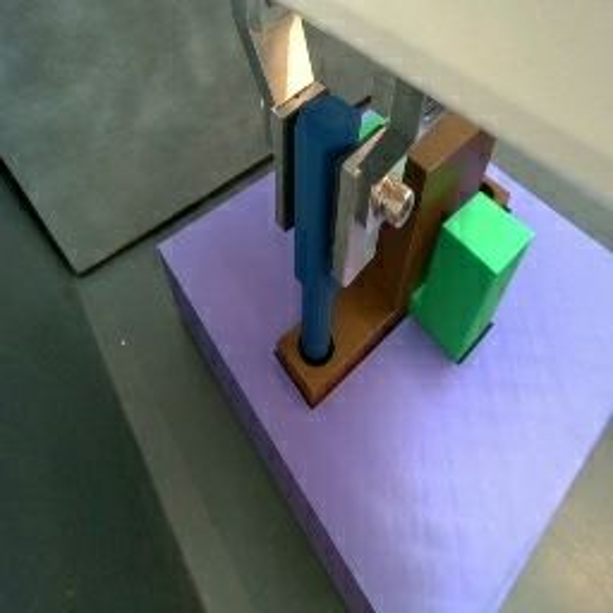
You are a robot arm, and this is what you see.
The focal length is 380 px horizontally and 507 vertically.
<question>Tell me the distance from the viewpoint to pixel (413, 116).</question>
<answer>96 millimeters</answer>
<question>Check whether the distance from the camera to pixel (437, 460) exceeds 110 millimeters. Answer yes or no.</question>
<answer>yes</answer>
<question>What's the distance to pixel (314, 556) from the camera position?</question>
<answer>206 millimeters</answer>
<question>What's the depth of pixel (247, 563) in this frame?</question>
<answer>205 millimeters</answer>
<question>How far from pixel (288, 381) is pixel (413, 116)?</question>
<answer>127 millimeters</answer>
